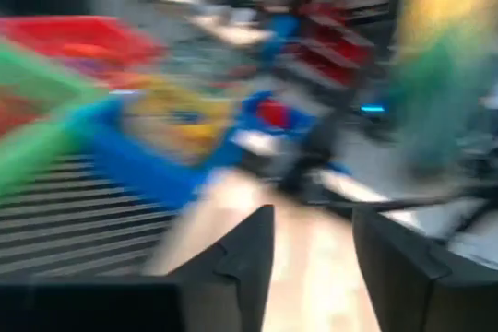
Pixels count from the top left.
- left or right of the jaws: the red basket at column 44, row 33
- left
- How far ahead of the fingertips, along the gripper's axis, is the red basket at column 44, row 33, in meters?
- roughly 0.238 meters
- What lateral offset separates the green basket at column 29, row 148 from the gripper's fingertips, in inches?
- 7.4 inches left
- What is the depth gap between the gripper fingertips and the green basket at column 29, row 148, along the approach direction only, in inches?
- roughly 3.8 inches
